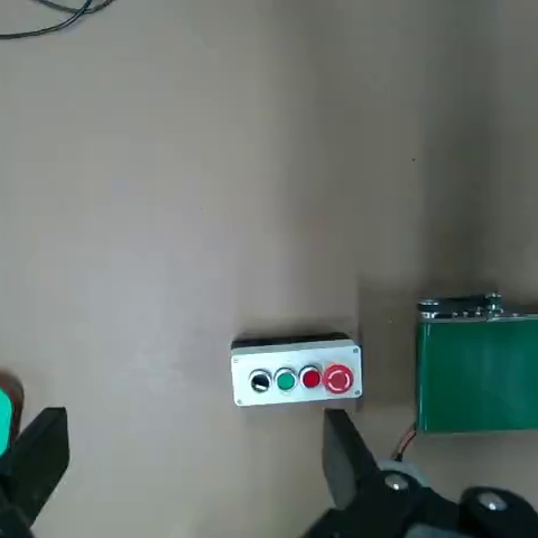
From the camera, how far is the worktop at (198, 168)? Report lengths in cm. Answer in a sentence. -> The distance between the lens and the worktop at (198, 168) is 60.7 cm.
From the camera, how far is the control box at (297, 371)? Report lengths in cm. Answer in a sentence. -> The distance between the lens and the control box at (297, 371) is 57.1 cm.
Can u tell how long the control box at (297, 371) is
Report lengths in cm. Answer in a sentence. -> Lengthwise, the control box at (297, 371) comes in at around 17.2 cm.
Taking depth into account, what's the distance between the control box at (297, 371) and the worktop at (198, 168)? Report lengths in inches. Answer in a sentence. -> Going straight from the control box at (297, 371) to the worktop at (198, 168) covers 12.1 in.
